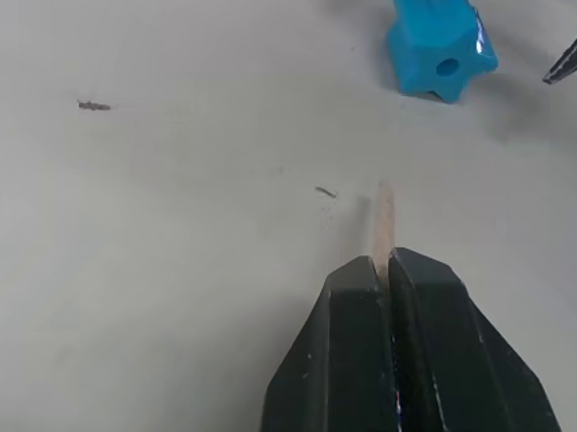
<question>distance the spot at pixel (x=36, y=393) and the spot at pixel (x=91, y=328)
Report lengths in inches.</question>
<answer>0.6 inches</answer>
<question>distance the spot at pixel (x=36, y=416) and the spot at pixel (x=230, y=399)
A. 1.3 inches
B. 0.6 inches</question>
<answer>A.</answer>
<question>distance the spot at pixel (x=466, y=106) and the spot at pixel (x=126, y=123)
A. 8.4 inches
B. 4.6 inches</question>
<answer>B.</answer>
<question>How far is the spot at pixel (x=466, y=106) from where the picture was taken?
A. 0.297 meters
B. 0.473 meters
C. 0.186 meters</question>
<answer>C.</answer>
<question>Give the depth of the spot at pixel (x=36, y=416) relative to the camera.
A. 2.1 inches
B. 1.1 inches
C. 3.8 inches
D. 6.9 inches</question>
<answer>C.</answer>
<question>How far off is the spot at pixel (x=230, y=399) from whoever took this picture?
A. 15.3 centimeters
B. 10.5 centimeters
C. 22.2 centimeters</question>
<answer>B.</answer>
